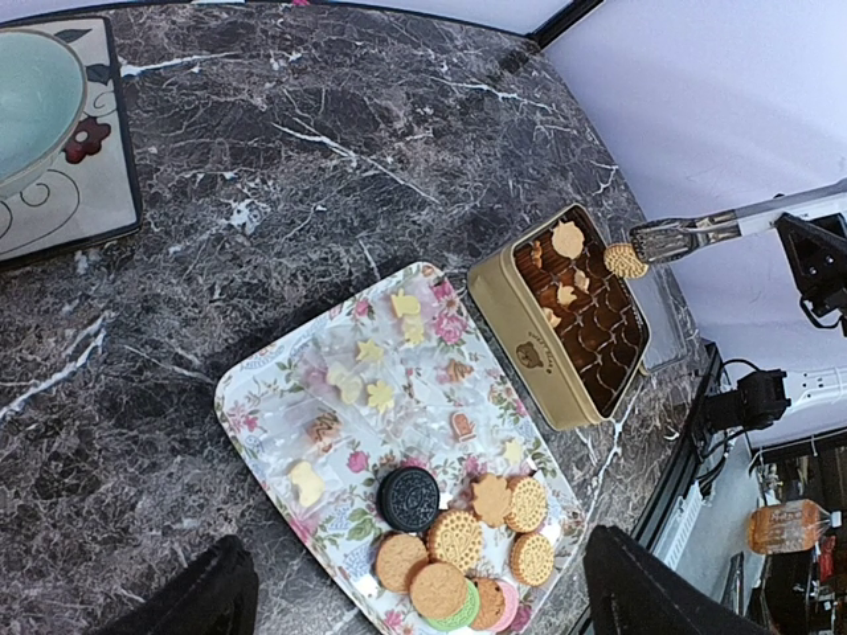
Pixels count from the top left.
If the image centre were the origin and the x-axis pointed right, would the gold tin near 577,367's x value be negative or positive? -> Positive
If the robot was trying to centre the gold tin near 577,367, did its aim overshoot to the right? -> No
